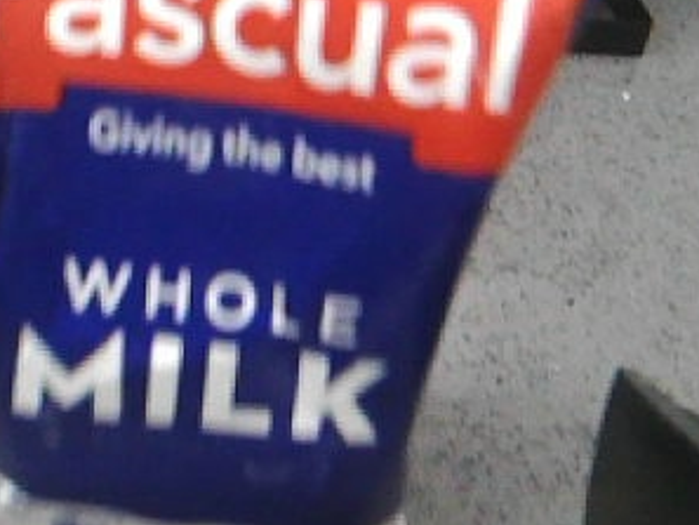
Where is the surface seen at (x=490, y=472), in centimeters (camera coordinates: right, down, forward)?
(3.4, 5.1, 29.3)

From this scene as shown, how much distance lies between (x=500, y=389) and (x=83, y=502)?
0.21m

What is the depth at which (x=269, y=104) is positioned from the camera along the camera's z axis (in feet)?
0.33

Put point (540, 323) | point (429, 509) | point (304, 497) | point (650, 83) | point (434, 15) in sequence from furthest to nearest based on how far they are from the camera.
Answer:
point (650, 83) → point (540, 323) → point (429, 509) → point (304, 497) → point (434, 15)

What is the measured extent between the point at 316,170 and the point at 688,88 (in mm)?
395

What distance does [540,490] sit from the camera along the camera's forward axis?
0.29 meters

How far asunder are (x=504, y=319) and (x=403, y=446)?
8.66 inches

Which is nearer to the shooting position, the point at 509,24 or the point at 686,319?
the point at 509,24

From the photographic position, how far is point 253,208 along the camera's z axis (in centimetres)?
10.5

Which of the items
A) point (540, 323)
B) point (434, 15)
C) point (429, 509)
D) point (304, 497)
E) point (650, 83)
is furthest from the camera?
point (650, 83)

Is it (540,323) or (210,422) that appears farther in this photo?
(540,323)

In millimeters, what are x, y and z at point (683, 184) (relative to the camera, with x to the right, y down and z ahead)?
(112, -27, 414)

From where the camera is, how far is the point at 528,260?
14.33 inches

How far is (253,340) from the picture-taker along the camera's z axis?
0.11 meters

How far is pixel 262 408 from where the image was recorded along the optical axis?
0.380 feet

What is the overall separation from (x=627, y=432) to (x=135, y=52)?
0.185ft

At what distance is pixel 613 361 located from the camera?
0.33 meters

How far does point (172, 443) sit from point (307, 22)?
1.80 inches

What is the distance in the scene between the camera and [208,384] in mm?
114

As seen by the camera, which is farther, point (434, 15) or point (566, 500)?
point (566, 500)

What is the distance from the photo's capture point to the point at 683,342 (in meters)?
0.35

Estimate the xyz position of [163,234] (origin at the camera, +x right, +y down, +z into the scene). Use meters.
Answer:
(-0.017, -0.003, 0.106)

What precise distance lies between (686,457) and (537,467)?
0.20 meters
